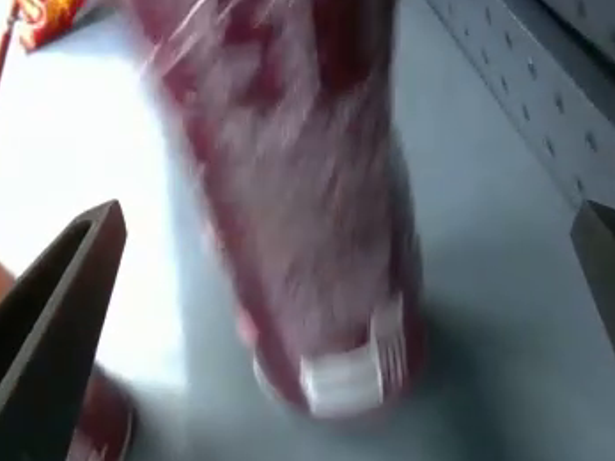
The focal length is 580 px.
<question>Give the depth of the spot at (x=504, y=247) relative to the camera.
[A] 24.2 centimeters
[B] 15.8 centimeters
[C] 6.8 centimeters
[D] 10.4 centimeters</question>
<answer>A</answer>
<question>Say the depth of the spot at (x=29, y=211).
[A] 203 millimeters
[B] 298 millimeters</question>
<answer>B</answer>
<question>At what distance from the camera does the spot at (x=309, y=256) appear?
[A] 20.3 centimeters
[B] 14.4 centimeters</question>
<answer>B</answer>
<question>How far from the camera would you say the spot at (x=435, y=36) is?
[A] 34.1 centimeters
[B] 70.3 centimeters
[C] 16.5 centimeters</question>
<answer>A</answer>
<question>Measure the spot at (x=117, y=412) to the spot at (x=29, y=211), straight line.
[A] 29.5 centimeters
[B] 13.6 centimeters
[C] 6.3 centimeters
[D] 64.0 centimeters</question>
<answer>B</answer>
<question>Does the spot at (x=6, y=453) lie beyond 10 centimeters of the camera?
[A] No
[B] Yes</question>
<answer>A</answer>
